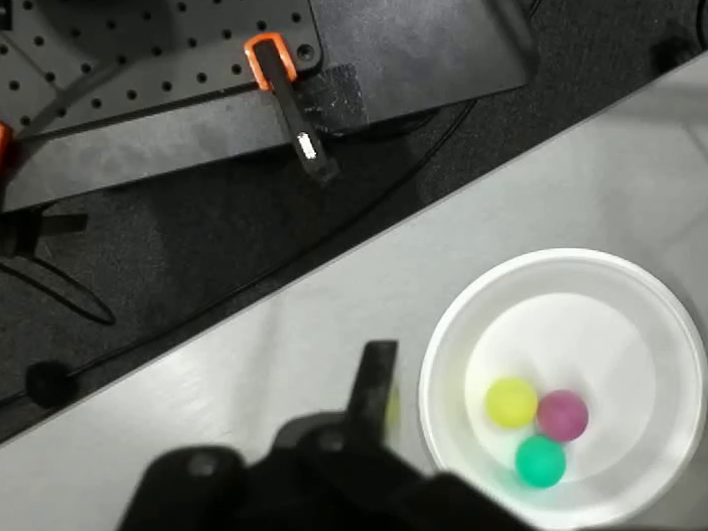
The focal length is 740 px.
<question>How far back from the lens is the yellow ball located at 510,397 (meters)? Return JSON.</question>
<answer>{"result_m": 0.554}</answer>
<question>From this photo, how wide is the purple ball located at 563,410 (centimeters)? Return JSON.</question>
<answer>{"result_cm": 3.9}</answer>
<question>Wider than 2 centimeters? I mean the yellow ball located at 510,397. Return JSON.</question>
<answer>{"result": true}</answer>
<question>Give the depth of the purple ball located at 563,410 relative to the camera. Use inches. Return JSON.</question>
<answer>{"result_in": 21.9}</answer>
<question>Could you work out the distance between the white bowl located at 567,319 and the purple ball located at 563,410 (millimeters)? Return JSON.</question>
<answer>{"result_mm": 71}</answer>
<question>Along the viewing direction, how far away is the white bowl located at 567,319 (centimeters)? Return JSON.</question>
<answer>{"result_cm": 58.0}</answer>
